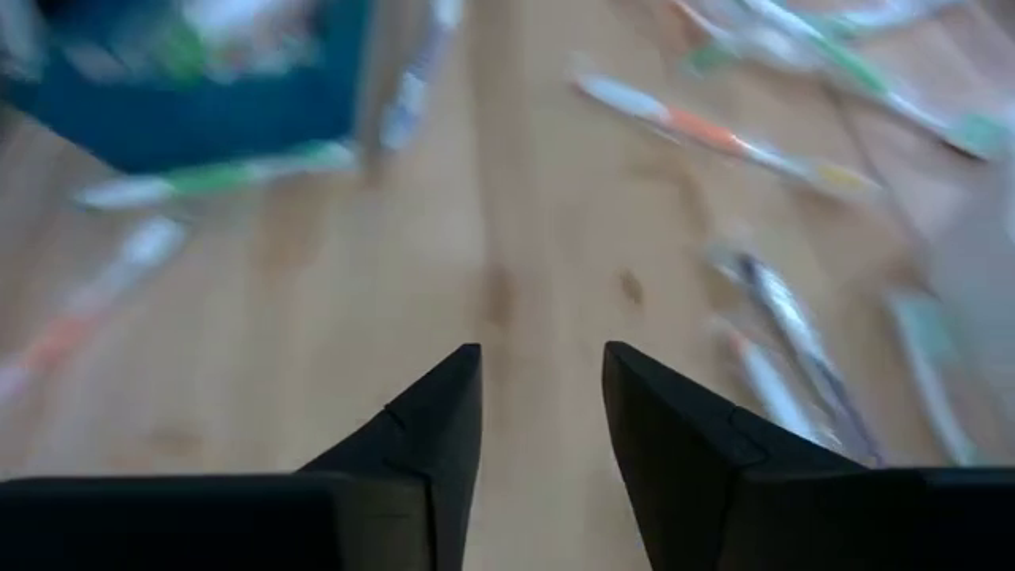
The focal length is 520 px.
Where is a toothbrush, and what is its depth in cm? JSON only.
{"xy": [668, 119], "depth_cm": 30.8}
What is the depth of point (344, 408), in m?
0.24
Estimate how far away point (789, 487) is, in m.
0.05
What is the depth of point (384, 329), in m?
0.27
